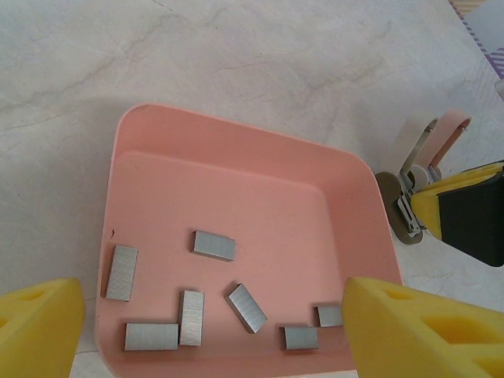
Query: How far does the hand need to go straight ahead to be even with the salmon-pink tray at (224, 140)? Use centimeters. No need to be exact. Spell it out.
Result: Thirteen centimetres
